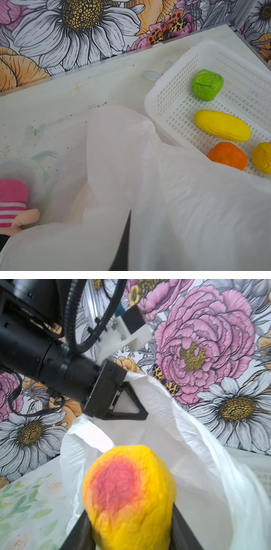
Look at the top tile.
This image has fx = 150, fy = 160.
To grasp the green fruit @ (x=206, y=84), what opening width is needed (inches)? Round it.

3 in

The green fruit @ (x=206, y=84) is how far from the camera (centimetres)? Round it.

37 cm

